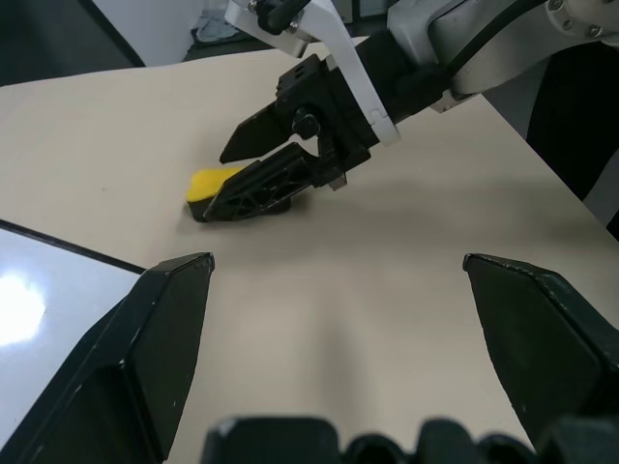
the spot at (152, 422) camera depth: 6.4 cm.
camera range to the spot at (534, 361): 7.2 cm.
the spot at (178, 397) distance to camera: 7.5 cm.
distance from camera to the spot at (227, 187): 23.3 cm.
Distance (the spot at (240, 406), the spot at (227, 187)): 12.4 cm.
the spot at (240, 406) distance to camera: 17.1 cm.
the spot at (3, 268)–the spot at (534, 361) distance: 20.0 cm.
